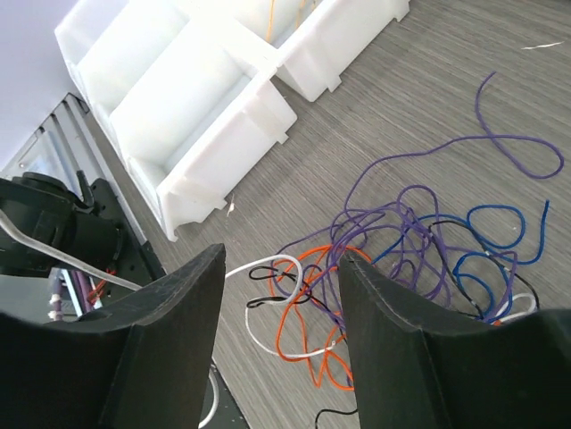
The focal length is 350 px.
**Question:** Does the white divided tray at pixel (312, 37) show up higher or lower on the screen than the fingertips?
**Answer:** higher

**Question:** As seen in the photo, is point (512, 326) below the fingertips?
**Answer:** yes

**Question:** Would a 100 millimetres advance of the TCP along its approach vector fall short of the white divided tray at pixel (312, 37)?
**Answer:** yes

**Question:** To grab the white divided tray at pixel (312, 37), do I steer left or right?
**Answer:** right

